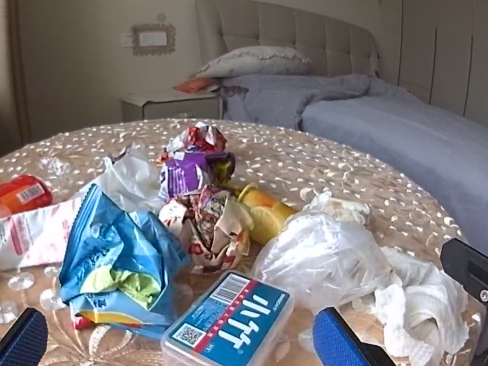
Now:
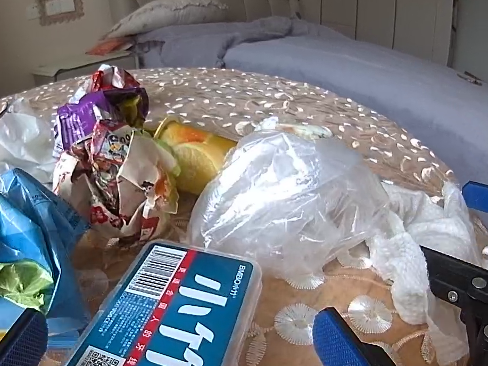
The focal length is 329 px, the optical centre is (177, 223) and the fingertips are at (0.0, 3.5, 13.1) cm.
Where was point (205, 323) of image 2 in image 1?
[255, 322]
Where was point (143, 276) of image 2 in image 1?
[222, 290]
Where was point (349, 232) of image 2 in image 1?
[359, 285]
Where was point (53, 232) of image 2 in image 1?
[167, 259]
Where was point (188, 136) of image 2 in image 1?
[262, 201]
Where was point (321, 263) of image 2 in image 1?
[337, 303]
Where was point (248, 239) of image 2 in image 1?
[290, 279]
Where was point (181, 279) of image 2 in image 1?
[244, 295]
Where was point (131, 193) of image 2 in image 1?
[220, 237]
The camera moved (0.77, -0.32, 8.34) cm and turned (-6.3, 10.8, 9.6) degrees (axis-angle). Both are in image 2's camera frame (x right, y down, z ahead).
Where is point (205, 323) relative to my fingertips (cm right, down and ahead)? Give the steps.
In image 1: (255, 322)
Lens distortion: small
Without the rotation = (255, 322) rotated by (6.3, -10.8, -9.6) degrees = (202, 273)
Disparity in y = 273 − 323 = -50 px
Pixels from centre = 273 − 223 = 50 px
Depth = (focal length × move down − pixels from centre × move ahead) ÷ disparity = (329 × (-0.32) − 50 × 8.34) ÷ (-50) = (-105.28 − 417) ÷ (-50) = -522.28 ÷ (-50) = 10.4 cm
Right of the camera = (x − centre x) × depth ÷ focal length = (205 − 177) × 10.4 ÷ 329 = 0.9 cm
Down from the camera = (y − centre y) × depth ÷ focal length = (323 − 223) × 10.4 ÷ 329 = 3.2 cm
From the fingertips = (right, down, depth) − fingertips = (0.9, 3.2, 10.4) − (0.0, 3.5, 13.1) = (0.9, -0.3, -2.7) cm
Is that point where the fingertips would close? maybe
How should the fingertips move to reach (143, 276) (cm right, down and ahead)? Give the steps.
In image 1: (222, 290)
Lens distortion: small
Without the rotation = (222, 290) rotated by (6.3, -10.8, -9.6) degrees = (167, 250)
Disparity in y = 250 − 276 = -26 px
Pixels from centre = 250 − 223 = 27 px
Depth = (focal length × move down − pixels from centre × move ahead) ÷ disparity = (329 × (-0.32) − 27 × 8.34) ÷ (-26) = (-105.28 − 225.18) ÷ (-26) = -330.46 ÷ (-26) = 12.7 cm
Right of the camera = (x − centre x) × depth ÷ focal length = (143 − 177) × 12.7 ÷ 329 = -1.3 cm
Down from the camera = (y − centre y) × depth ÷ focal length = (276 − 223) × 12.7 ÷ 329 = 2.0 cm
From the fingertips = (right, down, depth) − fingertips = (-1.3, 2.0, 12.7) − (0.0, 3.5, 13.1) = (-1.3, -1.5, -0.4) cm
Is that point where the fingertips would close? maybe
